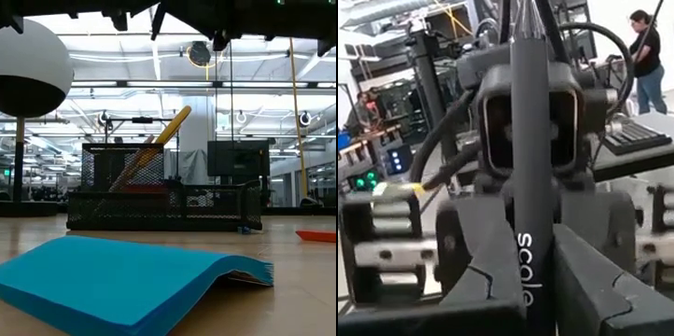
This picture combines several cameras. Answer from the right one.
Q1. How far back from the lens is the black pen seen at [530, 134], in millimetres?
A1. The camera is 99 millimetres from the black pen seen at [530, 134].

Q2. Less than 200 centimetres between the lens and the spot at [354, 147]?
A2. nope

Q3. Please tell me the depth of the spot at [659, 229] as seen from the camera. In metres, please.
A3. Approximately 0.177 metres.

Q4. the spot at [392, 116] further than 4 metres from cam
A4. yep

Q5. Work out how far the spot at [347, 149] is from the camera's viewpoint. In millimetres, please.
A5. Roughly 4860 millimetres from the viewpoint.

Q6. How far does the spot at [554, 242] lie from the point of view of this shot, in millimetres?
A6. About 92 millimetres from the camera.

